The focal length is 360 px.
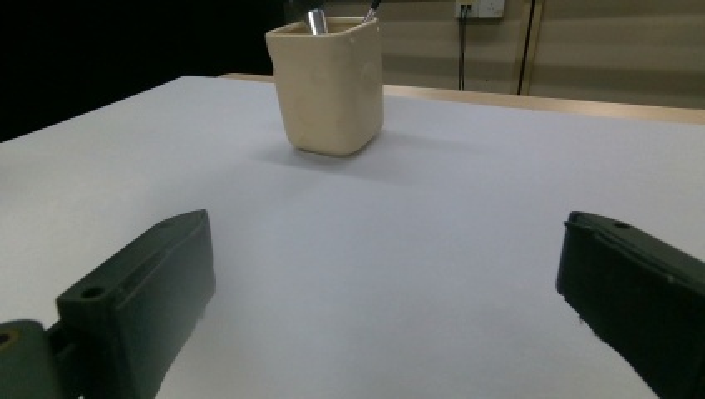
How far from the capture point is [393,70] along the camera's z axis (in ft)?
5.200

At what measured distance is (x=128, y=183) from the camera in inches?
13.45

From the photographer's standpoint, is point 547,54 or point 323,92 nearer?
point 323,92

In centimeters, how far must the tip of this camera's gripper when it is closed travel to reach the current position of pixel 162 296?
6.4

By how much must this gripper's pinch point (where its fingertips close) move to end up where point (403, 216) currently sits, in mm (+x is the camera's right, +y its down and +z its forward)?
(28, 6, 146)

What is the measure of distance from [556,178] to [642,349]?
23.7cm

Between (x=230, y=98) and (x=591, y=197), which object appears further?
(x=230, y=98)

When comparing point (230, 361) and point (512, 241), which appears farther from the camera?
point (512, 241)

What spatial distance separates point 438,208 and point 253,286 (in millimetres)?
138

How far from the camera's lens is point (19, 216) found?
0.310 metres

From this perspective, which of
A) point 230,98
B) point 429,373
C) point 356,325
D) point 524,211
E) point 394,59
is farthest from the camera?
point 394,59

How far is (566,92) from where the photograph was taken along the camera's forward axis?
1.343 meters

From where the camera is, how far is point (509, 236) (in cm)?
23.0

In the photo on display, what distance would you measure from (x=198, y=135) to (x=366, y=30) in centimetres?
23.8

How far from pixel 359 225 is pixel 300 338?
0.309 feet

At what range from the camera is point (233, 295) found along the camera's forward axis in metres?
0.213

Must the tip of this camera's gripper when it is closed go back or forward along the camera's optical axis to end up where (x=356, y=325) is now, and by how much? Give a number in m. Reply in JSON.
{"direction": "forward", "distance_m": 0.076}

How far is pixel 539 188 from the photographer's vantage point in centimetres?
27.1

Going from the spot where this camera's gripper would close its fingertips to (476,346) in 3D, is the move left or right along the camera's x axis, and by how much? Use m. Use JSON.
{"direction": "right", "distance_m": 0.050}

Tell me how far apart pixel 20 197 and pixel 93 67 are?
102.0 centimetres

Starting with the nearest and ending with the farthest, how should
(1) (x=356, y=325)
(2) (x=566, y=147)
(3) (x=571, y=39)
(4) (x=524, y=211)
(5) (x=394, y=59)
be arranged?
(1) (x=356, y=325)
(4) (x=524, y=211)
(2) (x=566, y=147)
(3) (x=571, y=39)
(5) (x=394, y=59)

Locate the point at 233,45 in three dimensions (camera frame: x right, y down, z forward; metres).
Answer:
(-0.484, -0.627, 1.472)

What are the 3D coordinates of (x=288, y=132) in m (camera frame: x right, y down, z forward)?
(-0.061, -0.064, 0.348)

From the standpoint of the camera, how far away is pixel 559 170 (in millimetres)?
287

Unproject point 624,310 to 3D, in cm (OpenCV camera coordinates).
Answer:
(5.6, 2.3, 7.3)

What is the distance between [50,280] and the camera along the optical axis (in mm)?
240

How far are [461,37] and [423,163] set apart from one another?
1.273 m
